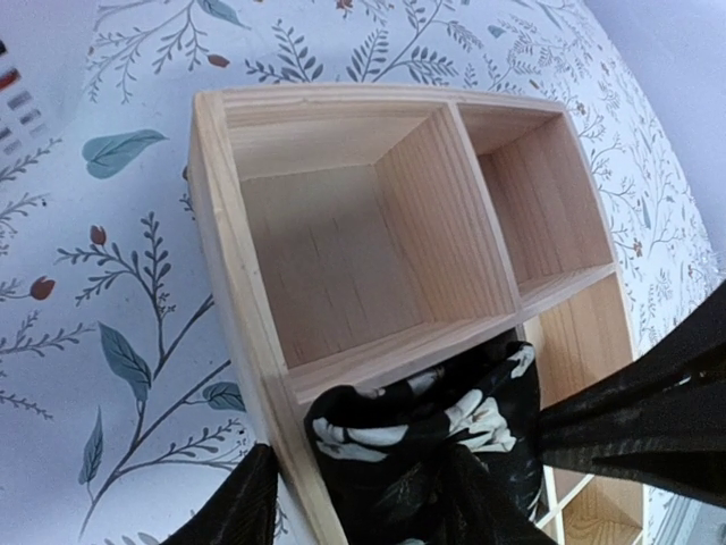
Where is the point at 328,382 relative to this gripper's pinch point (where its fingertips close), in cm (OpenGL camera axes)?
(-0.8, 2.3, -0.1)

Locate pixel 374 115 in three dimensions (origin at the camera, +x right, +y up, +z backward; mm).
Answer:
(5, 47, -115)

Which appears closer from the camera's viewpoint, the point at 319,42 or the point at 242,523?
the point at 242,523

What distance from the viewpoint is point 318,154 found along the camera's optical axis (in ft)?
0.445

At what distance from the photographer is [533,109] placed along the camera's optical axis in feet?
0.462

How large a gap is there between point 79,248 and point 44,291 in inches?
0.78

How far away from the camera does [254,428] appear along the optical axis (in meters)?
0.120

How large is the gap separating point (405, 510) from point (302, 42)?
7.42 inches

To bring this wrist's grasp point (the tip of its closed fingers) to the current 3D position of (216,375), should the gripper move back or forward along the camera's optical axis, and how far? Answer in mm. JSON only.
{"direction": "forward", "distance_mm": 30}

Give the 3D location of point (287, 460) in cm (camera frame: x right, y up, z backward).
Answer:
(-1.6, -4.2, -7.6)

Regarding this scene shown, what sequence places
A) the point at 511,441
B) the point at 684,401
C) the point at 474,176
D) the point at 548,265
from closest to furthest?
the point at 684,401 < the point at 511,441 < the point at 474,176 < the point at 548,265

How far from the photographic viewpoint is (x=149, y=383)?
4.44 inches

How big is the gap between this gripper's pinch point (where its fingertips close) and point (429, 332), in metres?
0.052

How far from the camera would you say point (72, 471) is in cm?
9.4

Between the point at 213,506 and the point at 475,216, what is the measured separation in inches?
4.27

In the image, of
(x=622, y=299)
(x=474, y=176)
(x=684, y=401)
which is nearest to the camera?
(x=684, y=401)

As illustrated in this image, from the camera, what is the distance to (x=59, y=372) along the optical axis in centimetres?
9.9

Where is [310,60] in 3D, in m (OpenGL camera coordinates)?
(-0.023, 0.096, -0.162)

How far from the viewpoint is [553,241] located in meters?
0.179

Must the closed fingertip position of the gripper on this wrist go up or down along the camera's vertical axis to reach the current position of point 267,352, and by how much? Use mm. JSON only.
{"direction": "up", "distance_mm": 34}

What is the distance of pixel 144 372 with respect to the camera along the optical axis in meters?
0.113

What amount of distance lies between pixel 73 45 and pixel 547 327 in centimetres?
26.8

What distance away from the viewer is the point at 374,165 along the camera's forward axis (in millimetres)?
162

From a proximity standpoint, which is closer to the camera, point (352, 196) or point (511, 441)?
point (511, 441)

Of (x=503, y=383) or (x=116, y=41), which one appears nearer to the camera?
(x=503, y=383)

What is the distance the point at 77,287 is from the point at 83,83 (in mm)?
82

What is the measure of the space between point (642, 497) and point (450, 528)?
158 mm
